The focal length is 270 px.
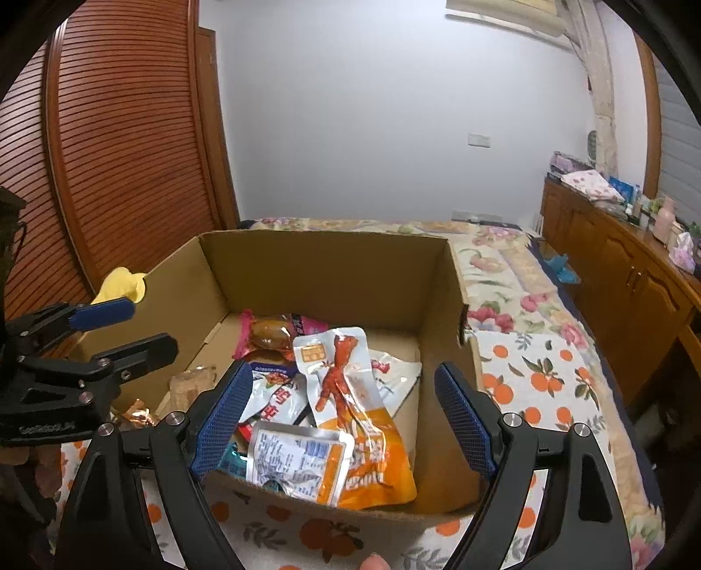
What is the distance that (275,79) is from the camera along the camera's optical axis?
1.504 meters

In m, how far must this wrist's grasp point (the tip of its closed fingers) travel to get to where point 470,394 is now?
0.063

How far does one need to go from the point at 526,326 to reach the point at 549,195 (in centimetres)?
154.2

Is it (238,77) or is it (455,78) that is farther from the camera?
(238,77)

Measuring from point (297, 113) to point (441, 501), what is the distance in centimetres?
213.9

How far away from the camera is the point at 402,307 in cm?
30.4

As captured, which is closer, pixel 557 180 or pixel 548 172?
pixel 557 180

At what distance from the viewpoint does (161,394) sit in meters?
0.241

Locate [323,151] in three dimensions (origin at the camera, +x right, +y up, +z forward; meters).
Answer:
(-0.145, 1.032, 1.817)

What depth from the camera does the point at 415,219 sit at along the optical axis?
200.8 centimetres

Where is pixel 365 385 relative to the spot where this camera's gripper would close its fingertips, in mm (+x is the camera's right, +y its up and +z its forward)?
(17, -43, 87)

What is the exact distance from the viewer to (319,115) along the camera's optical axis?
65.09 inches

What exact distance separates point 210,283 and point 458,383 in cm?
33.3

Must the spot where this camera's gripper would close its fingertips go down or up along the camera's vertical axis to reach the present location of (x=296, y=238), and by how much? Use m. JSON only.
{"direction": "up", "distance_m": 0.094}

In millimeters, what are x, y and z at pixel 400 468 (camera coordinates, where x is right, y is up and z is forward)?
(41, -128, 160)

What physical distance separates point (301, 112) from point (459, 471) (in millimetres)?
2114

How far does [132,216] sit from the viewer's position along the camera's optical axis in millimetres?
688

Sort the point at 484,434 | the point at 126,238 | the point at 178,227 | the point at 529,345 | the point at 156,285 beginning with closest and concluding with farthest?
1. the point at 484,434
2. the point at 156,285
3. the point at 529,345
4. the point at 126,238
5. the point at 178,227

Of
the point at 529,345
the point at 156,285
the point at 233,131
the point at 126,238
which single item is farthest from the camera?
the point at 233,131

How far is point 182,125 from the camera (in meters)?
0.820

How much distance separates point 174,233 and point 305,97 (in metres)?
1.401

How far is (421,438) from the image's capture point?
0.192 meters

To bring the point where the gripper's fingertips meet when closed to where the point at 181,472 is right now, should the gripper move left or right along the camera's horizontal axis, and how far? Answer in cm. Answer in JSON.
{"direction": "left", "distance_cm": 4.3}

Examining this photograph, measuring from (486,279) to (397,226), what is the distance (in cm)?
56.1

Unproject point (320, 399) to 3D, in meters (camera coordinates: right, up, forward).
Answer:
(-0.019, -0.091, 0.214)

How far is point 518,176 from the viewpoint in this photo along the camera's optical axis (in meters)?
1.600

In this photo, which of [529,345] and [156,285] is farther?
[529,345]
